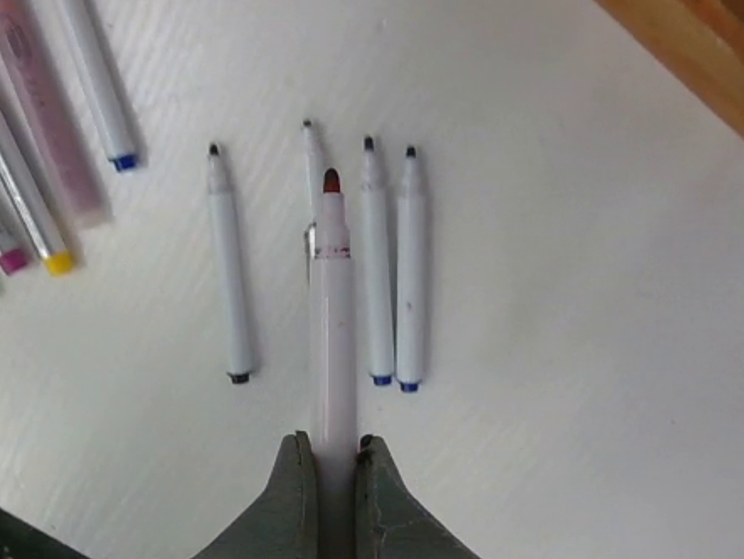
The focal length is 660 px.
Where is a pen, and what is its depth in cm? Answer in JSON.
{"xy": [221, 197], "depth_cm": 22.5}
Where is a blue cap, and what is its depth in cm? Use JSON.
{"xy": [127, 160], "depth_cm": 22.4}
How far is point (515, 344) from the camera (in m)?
0.24
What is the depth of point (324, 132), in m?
0.22
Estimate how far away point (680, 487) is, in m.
0.25
